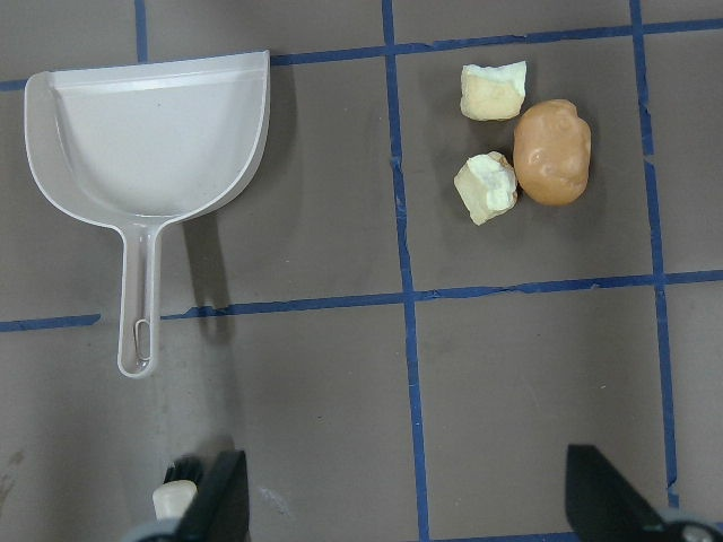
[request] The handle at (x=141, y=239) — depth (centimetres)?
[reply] 45.4 centimetres.
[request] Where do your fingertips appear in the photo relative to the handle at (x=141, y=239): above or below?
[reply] Below.
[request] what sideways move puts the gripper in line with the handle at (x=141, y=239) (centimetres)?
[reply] 20.6 centimetres to the left.
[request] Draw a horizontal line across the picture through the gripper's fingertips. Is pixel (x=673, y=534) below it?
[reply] Yes.
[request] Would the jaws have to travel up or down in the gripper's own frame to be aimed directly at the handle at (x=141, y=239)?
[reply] Up.
